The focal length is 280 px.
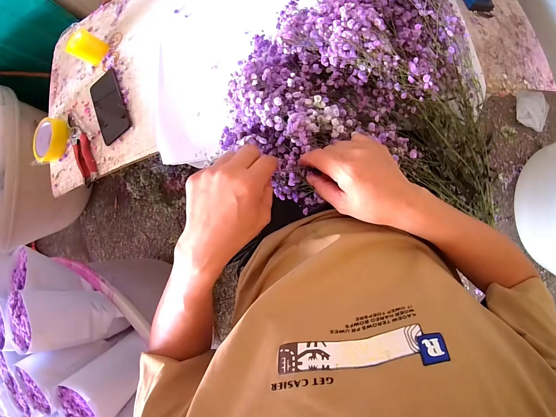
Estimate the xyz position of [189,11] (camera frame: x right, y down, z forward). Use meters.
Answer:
(-0.181, -0.401, 0.452)

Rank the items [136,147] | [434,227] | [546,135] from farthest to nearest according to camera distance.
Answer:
[546,135] → [136,147] → [434,227]

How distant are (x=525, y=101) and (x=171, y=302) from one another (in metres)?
1.563

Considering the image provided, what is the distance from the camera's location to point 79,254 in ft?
4.178

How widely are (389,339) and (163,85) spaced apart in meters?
0.529

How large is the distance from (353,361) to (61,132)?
2.293ft

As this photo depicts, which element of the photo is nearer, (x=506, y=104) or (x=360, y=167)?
(x=360, y=167)

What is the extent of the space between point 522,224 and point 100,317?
1384 millimetres

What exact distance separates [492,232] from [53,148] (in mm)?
812

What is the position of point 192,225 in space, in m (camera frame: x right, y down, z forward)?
(-0.088, 0.017, 0.282)

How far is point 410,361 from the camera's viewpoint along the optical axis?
0.172 m

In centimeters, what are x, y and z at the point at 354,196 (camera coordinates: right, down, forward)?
(8.0, -1.3, 29.0)

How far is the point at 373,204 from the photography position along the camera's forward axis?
0.948 feet

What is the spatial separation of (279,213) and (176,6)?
0.493 m

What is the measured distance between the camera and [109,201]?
123.7 cm

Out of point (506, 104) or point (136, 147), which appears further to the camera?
point (506, 104)

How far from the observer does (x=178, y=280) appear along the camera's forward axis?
0.297 meters

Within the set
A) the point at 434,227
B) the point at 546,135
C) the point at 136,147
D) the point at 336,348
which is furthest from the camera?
the point at 546,135

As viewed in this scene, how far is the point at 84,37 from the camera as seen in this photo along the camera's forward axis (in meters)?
0.412

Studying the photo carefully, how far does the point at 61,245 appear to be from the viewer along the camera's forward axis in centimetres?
134.4

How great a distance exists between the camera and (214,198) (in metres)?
0.274

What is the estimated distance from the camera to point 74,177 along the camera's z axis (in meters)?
0.524
